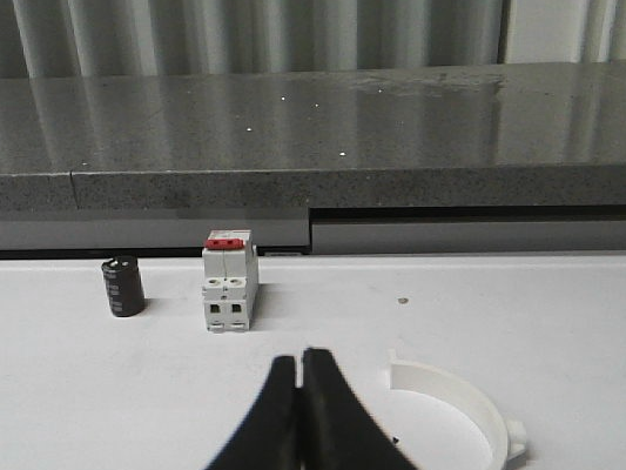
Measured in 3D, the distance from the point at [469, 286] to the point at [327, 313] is fourteen centimetres.
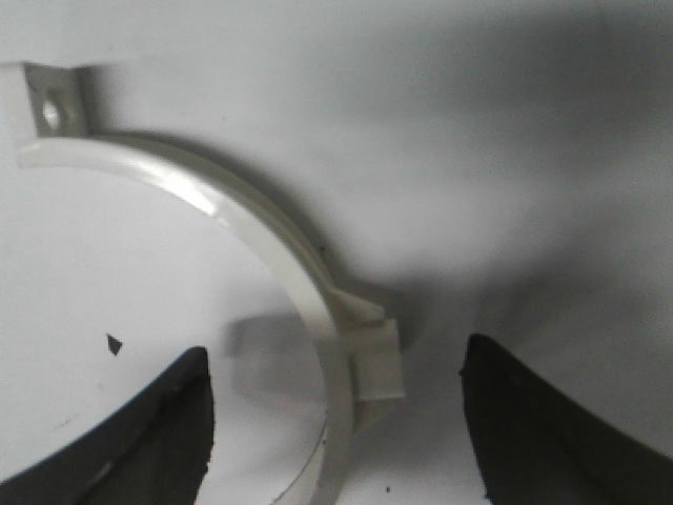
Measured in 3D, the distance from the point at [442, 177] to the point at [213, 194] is five centimetres.
